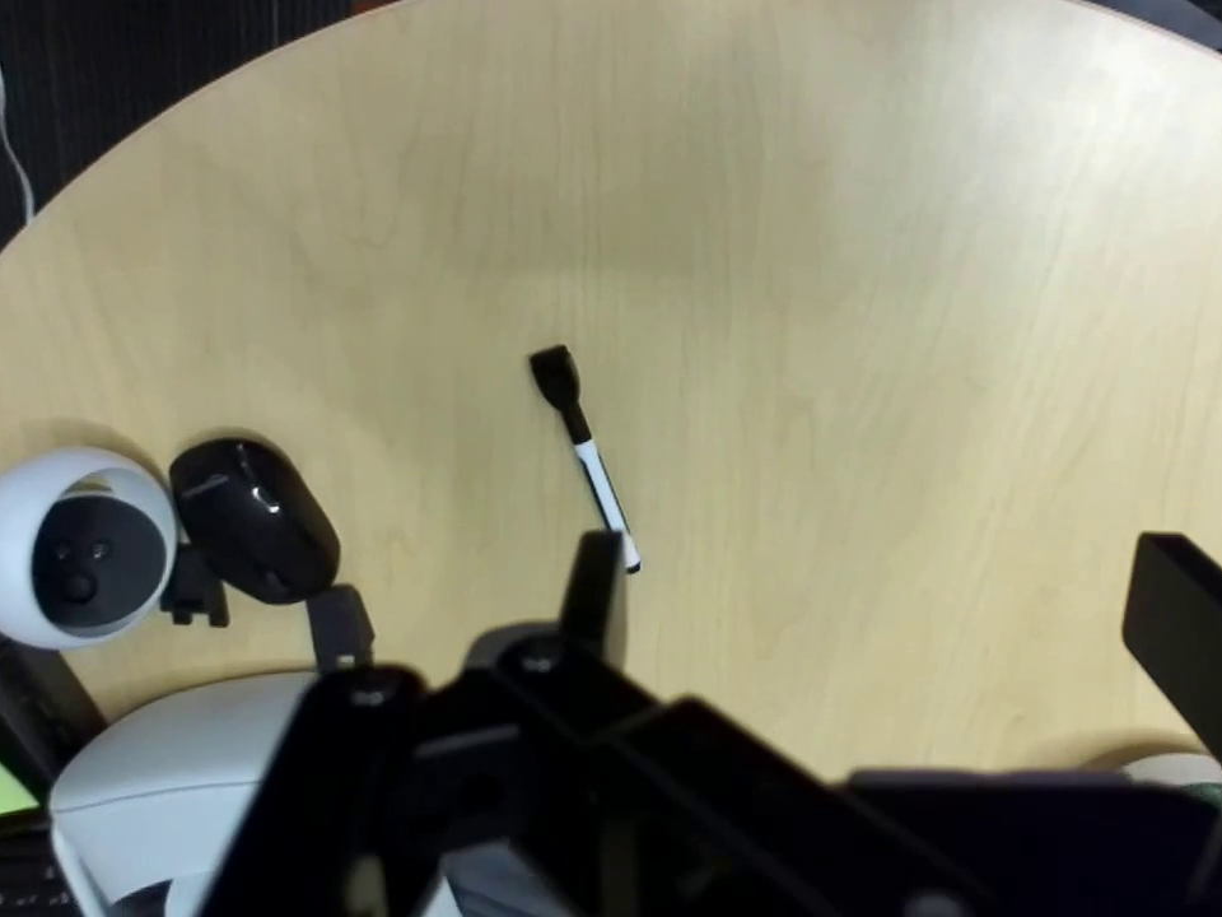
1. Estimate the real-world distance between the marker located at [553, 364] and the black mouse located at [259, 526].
~164 millimetres
